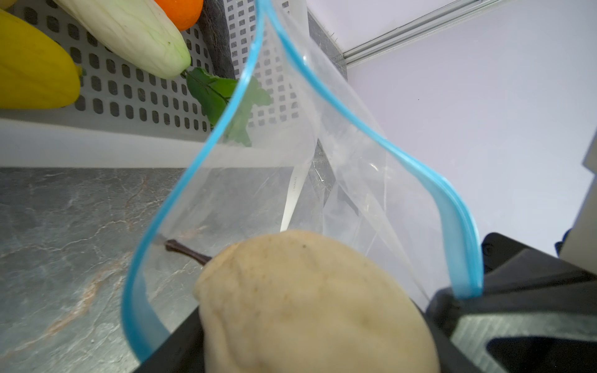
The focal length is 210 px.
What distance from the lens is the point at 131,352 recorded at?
0.548ft

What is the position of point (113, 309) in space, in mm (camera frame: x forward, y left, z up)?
(160, 144, -90)

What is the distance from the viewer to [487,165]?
1.761 feet

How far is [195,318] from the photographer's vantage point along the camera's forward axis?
0.075 metres

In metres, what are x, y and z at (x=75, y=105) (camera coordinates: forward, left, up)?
(0.148, 0.160, 0.051)

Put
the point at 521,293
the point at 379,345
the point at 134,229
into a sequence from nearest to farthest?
1. the point at 379,345
2. the point at 521,293
3. the point at 134,229

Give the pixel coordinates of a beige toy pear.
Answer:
[307, 306]

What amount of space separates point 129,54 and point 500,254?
0.276 meters

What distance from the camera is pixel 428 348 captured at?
0.207ft

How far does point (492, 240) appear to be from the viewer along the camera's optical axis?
131 millimetres

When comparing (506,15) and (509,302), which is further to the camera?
(506,15)

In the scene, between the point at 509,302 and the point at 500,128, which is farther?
the point at 500,128

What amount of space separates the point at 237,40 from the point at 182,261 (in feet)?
0.734

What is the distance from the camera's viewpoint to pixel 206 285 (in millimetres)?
72

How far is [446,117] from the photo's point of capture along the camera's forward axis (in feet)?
1.893

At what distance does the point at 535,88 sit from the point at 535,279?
64.8cm

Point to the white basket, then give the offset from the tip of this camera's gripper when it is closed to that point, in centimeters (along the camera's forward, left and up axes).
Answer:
[96,145], offset (-1.2, 8.0, 6.5)

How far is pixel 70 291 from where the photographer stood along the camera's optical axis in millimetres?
143

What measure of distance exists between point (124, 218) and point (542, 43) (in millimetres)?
827
